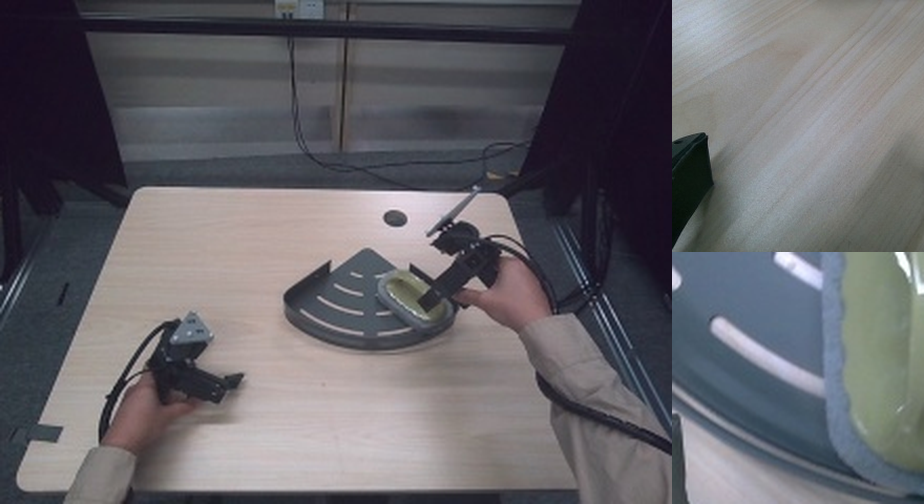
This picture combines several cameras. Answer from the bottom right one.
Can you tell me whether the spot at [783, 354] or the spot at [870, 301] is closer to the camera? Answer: the spot at [870, 301]
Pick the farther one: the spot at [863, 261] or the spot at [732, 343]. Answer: the spot at [732, 343]
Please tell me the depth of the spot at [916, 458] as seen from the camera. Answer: roughly 15.5 centimetres
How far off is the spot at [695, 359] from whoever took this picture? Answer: roughly 21.2 centimetres
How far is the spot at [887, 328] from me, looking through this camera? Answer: roughly 16.2 centimetres
